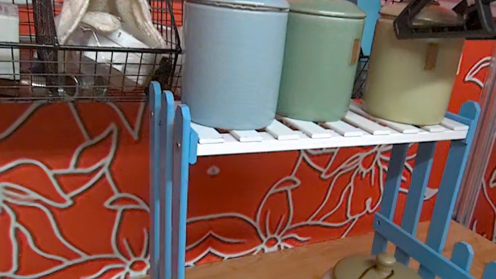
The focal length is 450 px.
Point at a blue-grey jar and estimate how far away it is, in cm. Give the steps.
Pixel: (234, 15)
Edge pixels: (184, 48), (283, 54)
Apparent span = sqrt((283 - 184)^2 + (54 - 48)^2) = 99 px
True span: about 7.1 cm
Distance = focal length * true span / apparent span = 450 * 7.1 / 99 = 32.3 cm
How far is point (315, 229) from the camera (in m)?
0.811
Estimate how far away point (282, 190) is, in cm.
74.3
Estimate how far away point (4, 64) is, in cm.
36.0
